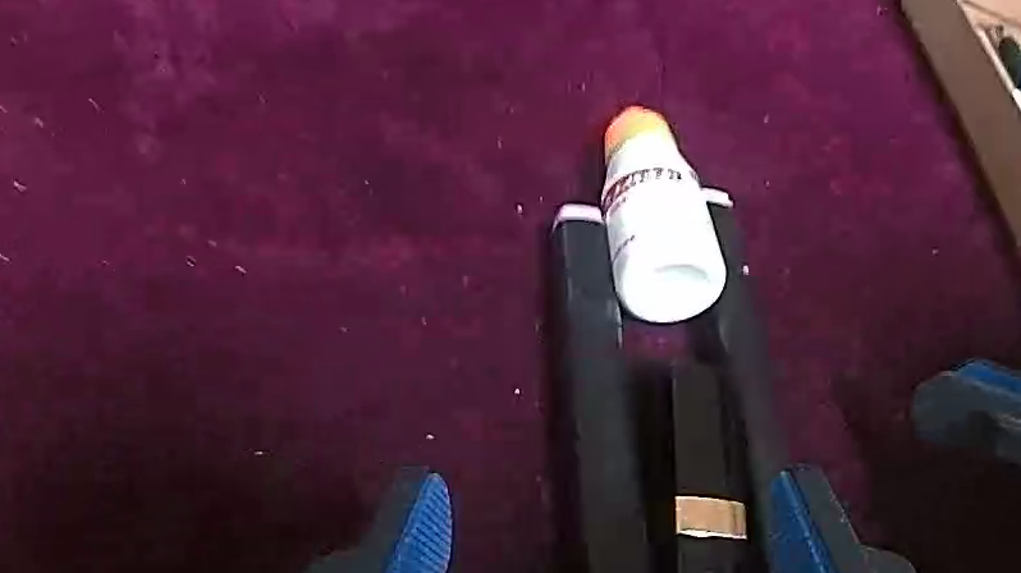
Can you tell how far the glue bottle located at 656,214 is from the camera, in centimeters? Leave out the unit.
19.4

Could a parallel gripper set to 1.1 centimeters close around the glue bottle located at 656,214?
Nope.

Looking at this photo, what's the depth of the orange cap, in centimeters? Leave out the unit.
22.6

